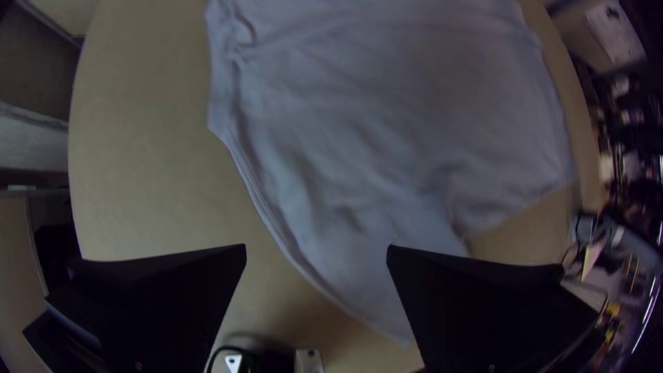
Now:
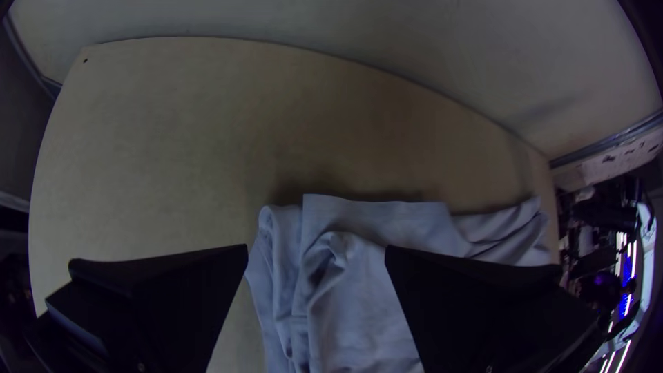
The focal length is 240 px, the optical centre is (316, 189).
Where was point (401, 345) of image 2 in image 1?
[342, 51]
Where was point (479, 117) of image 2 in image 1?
out of view
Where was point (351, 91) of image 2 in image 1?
out of view
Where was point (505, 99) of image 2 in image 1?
out of view
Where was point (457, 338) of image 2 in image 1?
on the gripper
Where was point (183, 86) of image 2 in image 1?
out of view
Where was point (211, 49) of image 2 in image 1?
out of view
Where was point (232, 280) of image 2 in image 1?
on the gripper
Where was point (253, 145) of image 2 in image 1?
out of view
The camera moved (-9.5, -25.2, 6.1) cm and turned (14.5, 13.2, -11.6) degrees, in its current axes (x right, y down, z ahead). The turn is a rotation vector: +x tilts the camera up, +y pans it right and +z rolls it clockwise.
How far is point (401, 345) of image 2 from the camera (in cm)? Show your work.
In image 1: (342, 51)
Lens distortion: too large to triangulate
Depth by eye ~ 20.2 cm
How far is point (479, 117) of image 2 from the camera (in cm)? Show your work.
In image 1: out of view, so can't triangulate
Depth by eye ~ 36.3 cm
